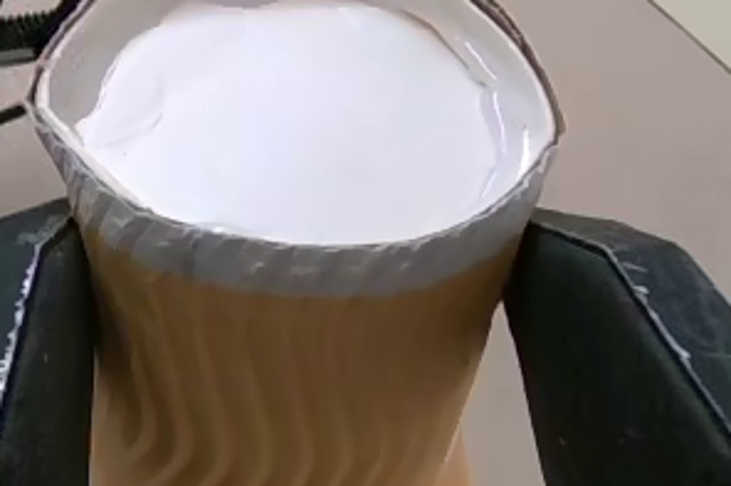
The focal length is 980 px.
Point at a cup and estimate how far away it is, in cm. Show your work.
Position in the image: (300, 136)
Endpoints: (101, 322), (513, 257)
Apparent span = √((513 − 101)² + (322 − 257)²) = 417 px
Physical span ≈ 4.0 cm
Distance = focal length × physical span / apparent span = 980 × 4.0 / 417 = 9.4 cm
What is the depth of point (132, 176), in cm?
8.7
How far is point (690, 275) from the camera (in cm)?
7.8
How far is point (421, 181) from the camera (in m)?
0.089
